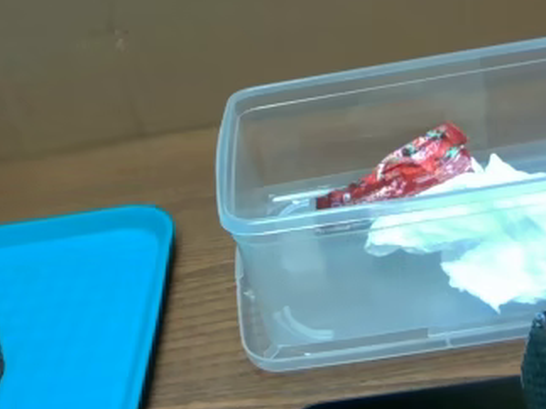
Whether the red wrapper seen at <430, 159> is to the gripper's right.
Yep.
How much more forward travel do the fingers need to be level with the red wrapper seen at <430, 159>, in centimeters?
Roughly 29.8 cm.
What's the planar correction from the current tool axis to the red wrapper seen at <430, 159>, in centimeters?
12.7 cm right, 11.5 cm down.
